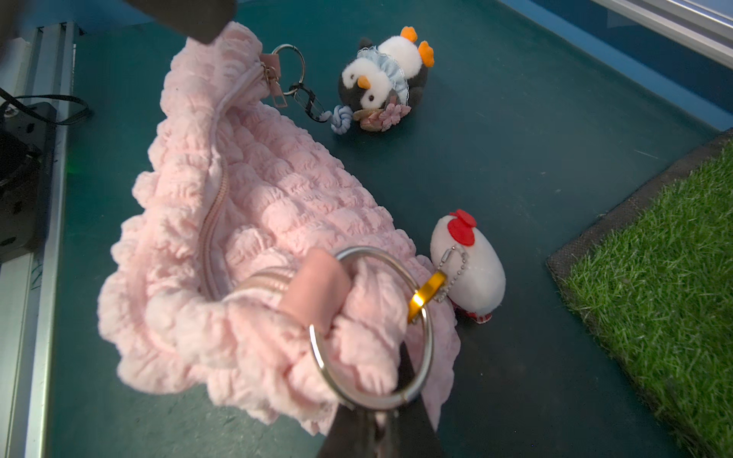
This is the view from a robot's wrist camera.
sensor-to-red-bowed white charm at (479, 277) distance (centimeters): 16
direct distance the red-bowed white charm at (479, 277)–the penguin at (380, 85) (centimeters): 20
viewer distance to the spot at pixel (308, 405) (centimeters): 8
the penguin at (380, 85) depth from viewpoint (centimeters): 26
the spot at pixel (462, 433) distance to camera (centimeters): 17
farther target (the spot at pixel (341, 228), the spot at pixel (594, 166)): spot at pixel (594, 166)
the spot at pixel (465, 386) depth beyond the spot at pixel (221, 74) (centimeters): 4
